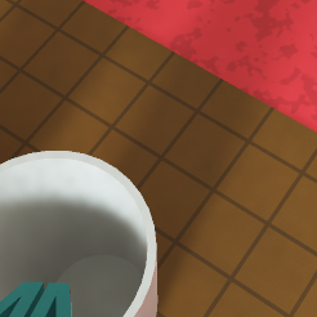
How far is the cup located at [52, 241] from where the picture was taken? Give it in centimetres. No need to be exact. Just the number.
Answer: 27
Please estimate how far the point at [246, 119] lies from the cup located at [52, 241]. Give it in centimetres. No need to be exact. Just the number.
Answer: 12
I need to know: is the point at [285, 204] over 10 centimeters from the camera?
Answer: yes
Determine the distance from the point at [269, 227] to the point at [62, 76]. Give it in centimetres. No need to be exact. Just the number.
Answer: 14
How much distance separates the camera from the point at [281, 165]? Give it in centimetres. No need to be exact. Just the number.
Answer: 31
need distance the point at [147, 131] to the point at [281, 165]
Give it in centimetres. No need to be exact. Just the number.
Answer: 7
Say how much deeper the point at [62, 76] sits than the point at [269, 227]. Give it in centimetres. No need to be exact. Just the number.
Answer: 5
